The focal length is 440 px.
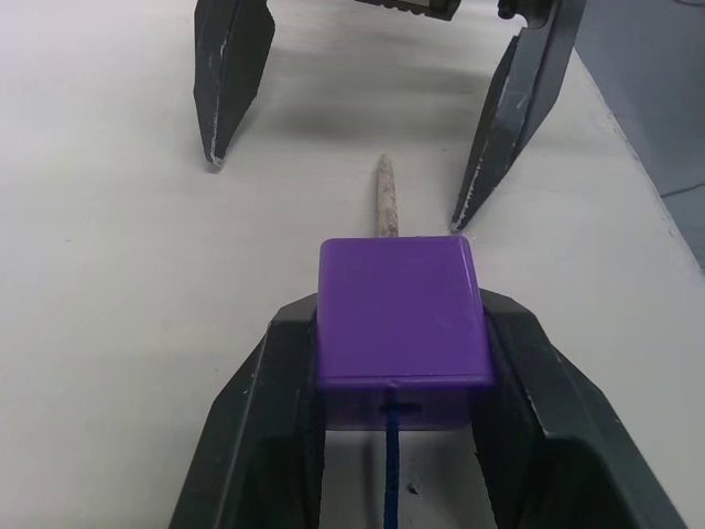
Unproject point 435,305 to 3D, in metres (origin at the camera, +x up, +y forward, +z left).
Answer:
(-0.007, 0.076, -0.014)

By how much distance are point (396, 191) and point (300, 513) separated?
8.9 cm

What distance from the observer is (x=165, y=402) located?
0.304ft

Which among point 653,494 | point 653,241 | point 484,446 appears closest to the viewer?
point 653,494

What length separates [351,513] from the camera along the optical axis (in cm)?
8.3

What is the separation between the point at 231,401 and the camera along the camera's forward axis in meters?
0.063

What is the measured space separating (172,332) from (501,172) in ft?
0.299

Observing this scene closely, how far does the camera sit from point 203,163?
0.441ft

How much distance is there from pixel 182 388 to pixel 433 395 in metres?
0.056

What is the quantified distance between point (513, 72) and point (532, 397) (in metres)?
0.087

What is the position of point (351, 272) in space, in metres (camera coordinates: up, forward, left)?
(-0.002, 0.080, 0.000)

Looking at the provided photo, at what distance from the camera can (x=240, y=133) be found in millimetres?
143

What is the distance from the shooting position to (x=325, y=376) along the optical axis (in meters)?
0.069

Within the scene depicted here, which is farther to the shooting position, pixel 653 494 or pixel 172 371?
pixel 172 371

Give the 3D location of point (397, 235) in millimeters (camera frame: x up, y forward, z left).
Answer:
(7, 111, -11)

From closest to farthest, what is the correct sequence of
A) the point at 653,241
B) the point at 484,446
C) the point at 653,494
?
the point at 653,494
the point at 484,446
the point at 653,241

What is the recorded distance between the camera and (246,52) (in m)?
0.130

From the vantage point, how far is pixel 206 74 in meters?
0.125

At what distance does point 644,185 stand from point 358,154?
3.60 inches

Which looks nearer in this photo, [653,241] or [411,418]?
[411,418]

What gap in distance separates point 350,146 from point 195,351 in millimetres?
79

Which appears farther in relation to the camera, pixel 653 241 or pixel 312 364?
pixel 653 241

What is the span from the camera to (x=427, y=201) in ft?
0.414
